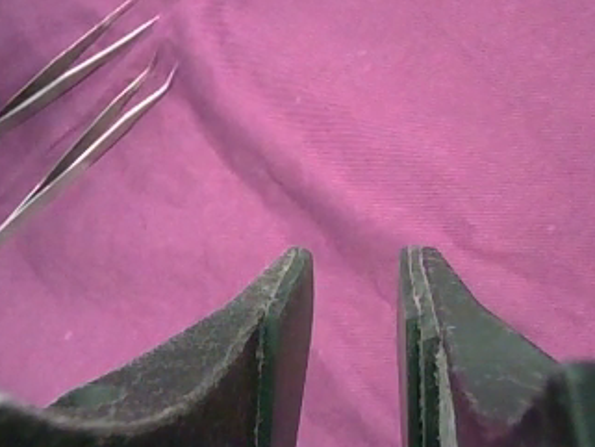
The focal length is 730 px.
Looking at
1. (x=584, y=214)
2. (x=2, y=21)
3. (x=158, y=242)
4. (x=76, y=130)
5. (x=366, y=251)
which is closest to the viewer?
(x=584, y=214)

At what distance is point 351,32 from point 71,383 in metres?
0.189

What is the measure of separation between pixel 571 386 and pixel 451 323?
6.3 cm

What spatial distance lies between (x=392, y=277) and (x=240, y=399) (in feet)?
0.692

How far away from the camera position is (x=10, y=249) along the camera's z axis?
0.347 meters

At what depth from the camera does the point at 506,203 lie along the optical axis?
27.5 centimetres

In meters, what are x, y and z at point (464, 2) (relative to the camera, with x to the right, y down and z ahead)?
(0.070, -0.092, 0.295)

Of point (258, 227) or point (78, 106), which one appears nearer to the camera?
point (258, 227)

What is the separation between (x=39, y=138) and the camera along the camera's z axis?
0.351 metres

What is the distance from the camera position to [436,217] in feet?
0.928

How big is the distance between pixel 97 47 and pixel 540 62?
0.203 meters

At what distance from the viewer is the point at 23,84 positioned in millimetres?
361

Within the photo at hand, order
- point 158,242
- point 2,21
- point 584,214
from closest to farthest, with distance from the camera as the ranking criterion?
point 584,214
point 158,242
point 2,21

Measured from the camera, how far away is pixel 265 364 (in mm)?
93

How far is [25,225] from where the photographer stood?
346 mm

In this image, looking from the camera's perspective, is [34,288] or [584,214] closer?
[584,214]

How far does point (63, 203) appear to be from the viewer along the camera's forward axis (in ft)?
1.120

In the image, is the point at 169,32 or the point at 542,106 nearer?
the point at 542,106

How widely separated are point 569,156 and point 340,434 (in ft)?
0.453

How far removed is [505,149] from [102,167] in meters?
0.178

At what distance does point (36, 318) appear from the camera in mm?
335

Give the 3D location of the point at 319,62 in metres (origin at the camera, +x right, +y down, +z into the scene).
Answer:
(0.010, -0.069, 0.311)

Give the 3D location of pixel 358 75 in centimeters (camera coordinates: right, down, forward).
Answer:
(2.6, -6.3, 30.5)
